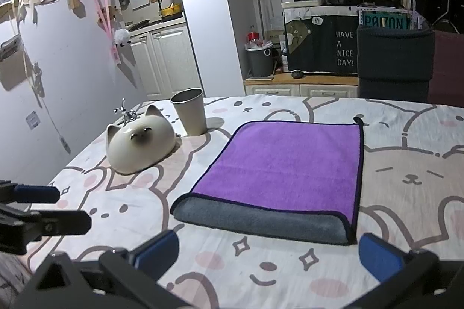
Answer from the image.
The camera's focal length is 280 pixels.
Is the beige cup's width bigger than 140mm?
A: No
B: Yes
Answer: A
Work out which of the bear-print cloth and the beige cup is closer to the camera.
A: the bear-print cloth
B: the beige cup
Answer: A
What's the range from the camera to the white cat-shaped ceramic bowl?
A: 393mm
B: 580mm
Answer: B
